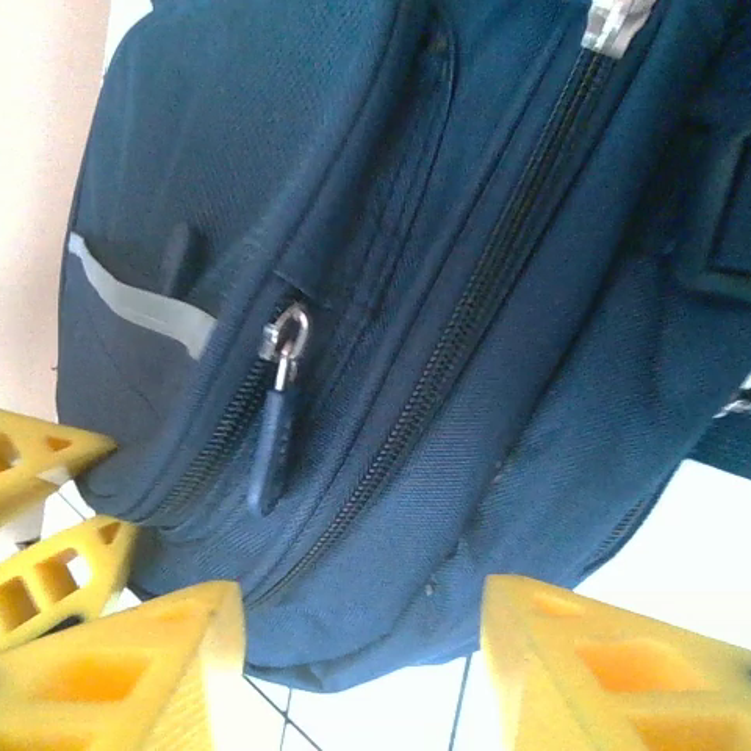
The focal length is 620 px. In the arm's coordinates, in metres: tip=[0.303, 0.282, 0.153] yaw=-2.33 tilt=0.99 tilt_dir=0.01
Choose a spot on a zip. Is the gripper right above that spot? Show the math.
Zip: pixel (499, 277)
Going straight down, the gripper lands at: (697, 545)
Error right in the picture ≈ 0.002 m
Error up in the picture ≈ 0.062 m
Picture right, in the arm's axes = (cos(yaw), sin(yaw)) = (cos(-2.33), sin(-2.33)) = (-0.688, -0.725)
Picture up, in the arm's axes = (-sin(yaw), cos(yaw)) = (0.725, -0.688)
Move = error right × picture right + error up × picture up = 0.002 × (-0.688, -0.725) + 0.062 × (0.725, -0.688) = (0.044, -0.044) m
Target = tip + move = (0.303, 0.282) + (0.044, -0.044) = (0.347, 0.238) m
Length of the move = √(0.044² + (-0.044)²) = 0.062 m
Lined up (within 0.02 m)? 0.062 ≥ 0.02, so no
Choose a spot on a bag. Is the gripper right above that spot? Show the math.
Bag: pixel (521, 171)
Going straight down, the gripper lands at: (697, 545)
Error right in the picture ≈ 0.011 m (measured parallel to the ground, though from here the point appears left of the landing spot)
Error up in the picture ≈ 0.081 m
Picture right, in the arm's axes = (cos(yaw), sin(yaw)) = (cos(-2.33), sin(-2.33)) = (-0.688, -0.725)
Picture up, in the arm's axes = (-sin(yaw), cos(yaw)) = (0.725, -0.688)
Move = error right × picture right + error up × picture up = 0.011 × (-0.688, -0.725) + 0.081 × (0.725, -0.688) = (0.051, -0.064) m
Target = tip + move = (0.303, 0.282) + (0.051, -0.064) = (0.354, 0.218) m
Length of the move = √(0.051² + (-0.064)²) = 0.082 m
Lined up (within 0.02 m)? 0.082 ≥ 0.02, so no
